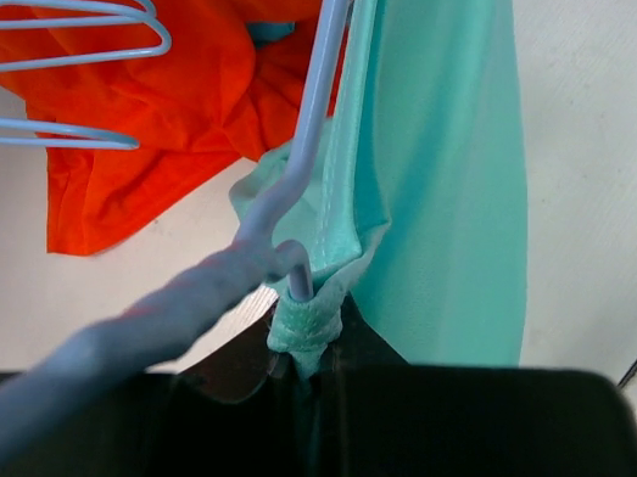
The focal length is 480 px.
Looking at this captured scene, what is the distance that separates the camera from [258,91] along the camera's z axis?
428 mm

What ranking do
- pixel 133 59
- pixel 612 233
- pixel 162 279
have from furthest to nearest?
1. pixel 162 279
2. pixel 133 59
3. pixel 612 233

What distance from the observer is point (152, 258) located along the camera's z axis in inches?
19.21

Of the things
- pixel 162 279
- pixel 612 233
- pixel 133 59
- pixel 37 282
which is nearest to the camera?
pixel 612 233

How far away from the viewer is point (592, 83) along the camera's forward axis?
1.207ft

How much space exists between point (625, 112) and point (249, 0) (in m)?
0.294

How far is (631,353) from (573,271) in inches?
2.89

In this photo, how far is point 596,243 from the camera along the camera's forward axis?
362 mm

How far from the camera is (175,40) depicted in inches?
14.93

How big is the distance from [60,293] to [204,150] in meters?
0.231

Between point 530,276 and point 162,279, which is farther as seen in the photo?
point 162,279

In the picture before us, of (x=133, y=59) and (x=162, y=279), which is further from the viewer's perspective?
(x=162, y=279)

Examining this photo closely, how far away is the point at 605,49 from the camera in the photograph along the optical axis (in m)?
0.366

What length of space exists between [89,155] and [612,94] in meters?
0.494

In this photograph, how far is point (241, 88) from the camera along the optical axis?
41.2 centimetres

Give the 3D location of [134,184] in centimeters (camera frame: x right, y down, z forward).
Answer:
(-18.8, -5.5, 49.1)

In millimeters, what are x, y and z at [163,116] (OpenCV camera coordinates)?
(-146, -115, 452)

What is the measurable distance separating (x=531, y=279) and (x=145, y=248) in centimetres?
36.7

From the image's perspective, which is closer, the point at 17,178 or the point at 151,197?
the point at 151,197

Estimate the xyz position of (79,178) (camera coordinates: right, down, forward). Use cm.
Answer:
(-25.4, -6.4, 51.1)

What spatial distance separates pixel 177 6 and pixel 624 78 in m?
0.340

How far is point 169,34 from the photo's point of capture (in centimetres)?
36.6

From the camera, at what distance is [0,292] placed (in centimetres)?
55.0
